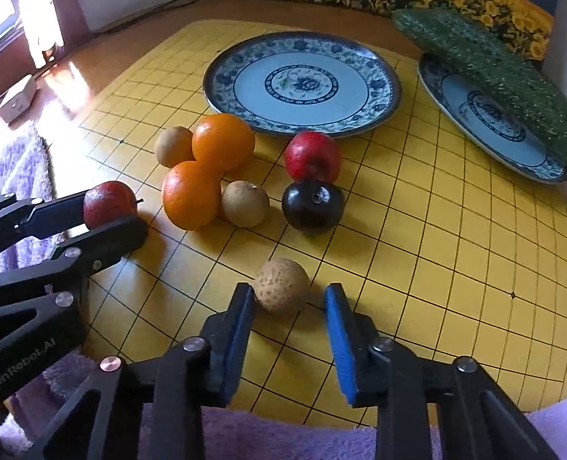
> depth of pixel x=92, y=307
0.125 m
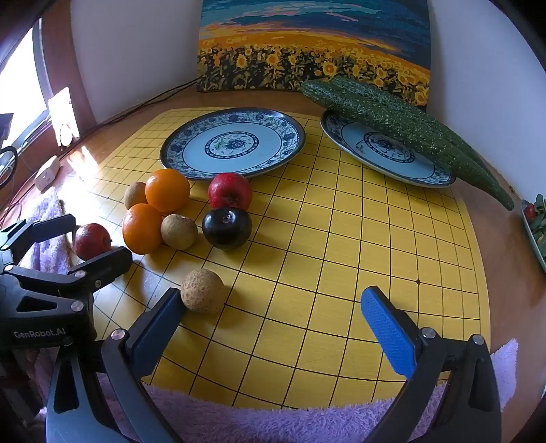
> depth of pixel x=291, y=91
0.346 m
